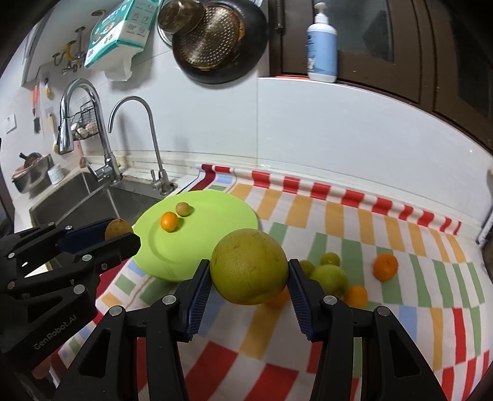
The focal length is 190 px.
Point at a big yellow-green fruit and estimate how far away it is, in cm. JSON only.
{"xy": [249, 263], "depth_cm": 9.6}
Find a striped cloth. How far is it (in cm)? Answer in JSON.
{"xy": [235, 333], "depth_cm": 18.4}
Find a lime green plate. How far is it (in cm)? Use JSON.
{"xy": [172, 256], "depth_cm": 26.8}
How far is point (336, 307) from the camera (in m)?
0.070
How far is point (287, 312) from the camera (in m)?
0.204
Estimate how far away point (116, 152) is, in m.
0.607
